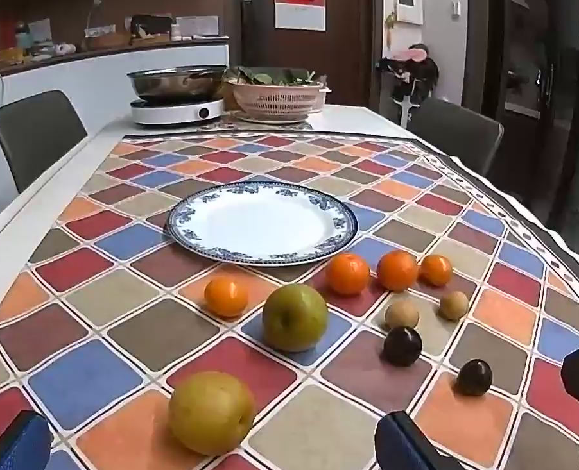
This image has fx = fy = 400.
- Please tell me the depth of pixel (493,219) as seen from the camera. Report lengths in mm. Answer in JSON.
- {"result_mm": 565}
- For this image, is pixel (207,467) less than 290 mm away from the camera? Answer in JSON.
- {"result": true}
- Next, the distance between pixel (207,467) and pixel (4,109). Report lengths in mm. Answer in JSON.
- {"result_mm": 990}
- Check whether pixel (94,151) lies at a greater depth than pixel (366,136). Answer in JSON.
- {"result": false}
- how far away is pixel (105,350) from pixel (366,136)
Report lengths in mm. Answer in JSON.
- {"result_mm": 829}
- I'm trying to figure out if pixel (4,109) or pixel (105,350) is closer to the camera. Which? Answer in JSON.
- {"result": "pixel (105,350)"}
